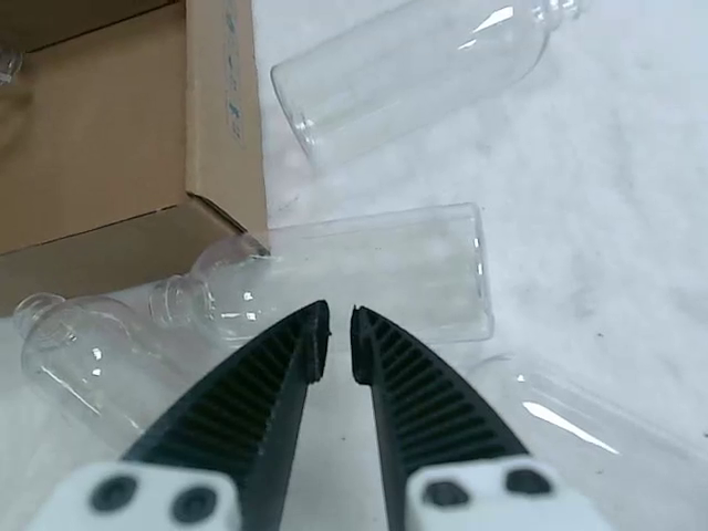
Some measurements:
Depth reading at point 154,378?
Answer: Approx. 19.8 cm
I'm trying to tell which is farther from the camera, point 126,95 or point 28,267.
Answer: Point 126,95
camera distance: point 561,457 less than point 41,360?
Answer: Yes
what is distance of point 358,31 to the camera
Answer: Approx. 26.8 cm
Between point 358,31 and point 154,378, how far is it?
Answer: Approx. 20.1 cm
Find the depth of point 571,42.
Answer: Approx. 23.5 cm
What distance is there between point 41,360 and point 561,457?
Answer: Approx. 21.0 cm
